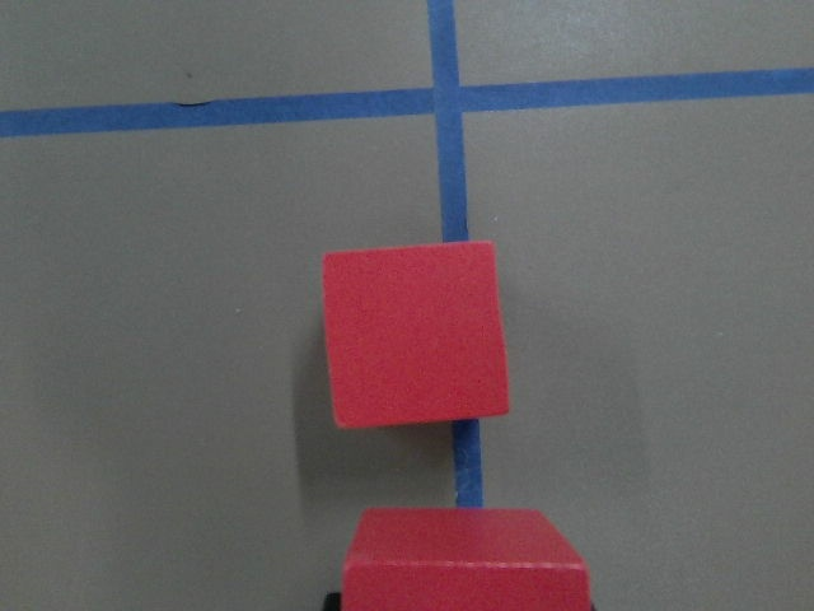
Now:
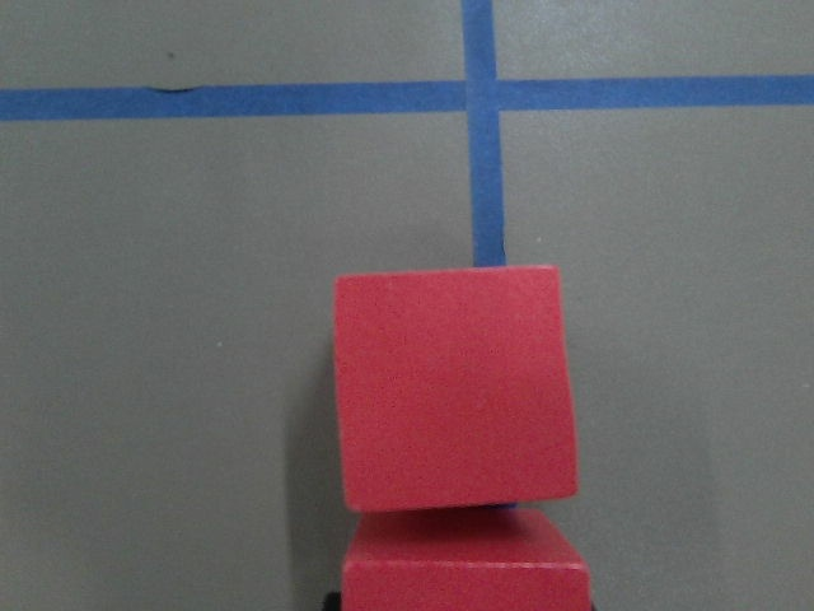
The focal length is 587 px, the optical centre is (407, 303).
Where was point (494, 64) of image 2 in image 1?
[457, 73]
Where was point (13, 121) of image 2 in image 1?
[64, 134]
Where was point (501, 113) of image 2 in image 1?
[464, 114]
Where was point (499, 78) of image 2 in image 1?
[461, 84]
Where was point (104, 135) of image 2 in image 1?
[138, 143]
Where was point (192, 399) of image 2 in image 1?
[217, 355]
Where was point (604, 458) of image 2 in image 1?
[551, 396]
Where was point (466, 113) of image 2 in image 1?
[434, 115]
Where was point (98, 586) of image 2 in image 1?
[149, 504]
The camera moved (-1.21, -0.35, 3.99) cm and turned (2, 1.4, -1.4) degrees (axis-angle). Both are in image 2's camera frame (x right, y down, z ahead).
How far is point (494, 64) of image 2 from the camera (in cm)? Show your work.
In image 1: (457, 73)
Lens distortion: small
With the camera's turn undone = (457, 73) rotated by (-2, -1.4, 1.4) degrees = (447, 98)
Disparity in x = 447 − 494 = -47 px
Pixels from centre = 447 − 407 = 40 px
Depth = (focal length × move right − pixels from centre × move ahead) ÷ disparity = (587 × (-1.21) − 40 × 3.99) ÷ (-47) = (-710.27 − 159.6) ÷ (-47) = -869.87 ÷ (-47) = 18.5 cm
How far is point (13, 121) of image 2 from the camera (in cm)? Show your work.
In image 1: (64, 134)
Lens distortion: small
With the camera's turn undone = (64, 134) rotated by (-2, -1.4, 1.4) degrees = (52, 145)
Disparity in x = 52 − 13 = 39 px
Pixels from centre = 52 − 407 = -355 px
Depth = (focal length × move right − pixels from centre × move ahead) ÷ disparity = (587 × (-1.21) − (-355) × 3.99) ÷ 39 = (-710.27 − (-1416.45)) ÷ 39 = 706.18 ÷ 39 = 18.1 cm
